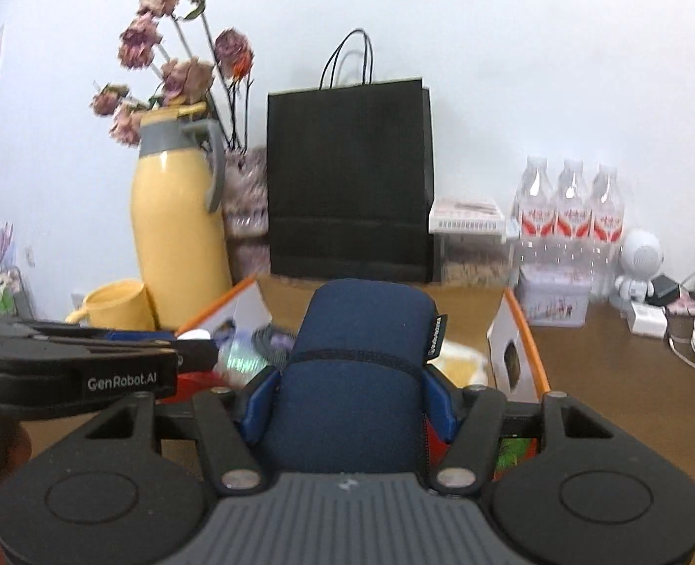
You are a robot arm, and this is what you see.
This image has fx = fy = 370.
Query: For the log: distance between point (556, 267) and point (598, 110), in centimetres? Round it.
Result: approx. 27 cm
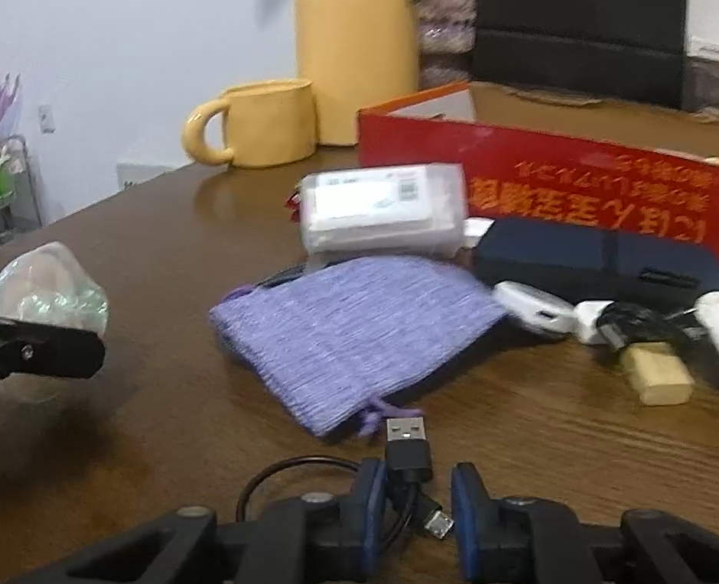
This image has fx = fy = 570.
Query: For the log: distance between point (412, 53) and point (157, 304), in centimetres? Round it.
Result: approx. 43 cm
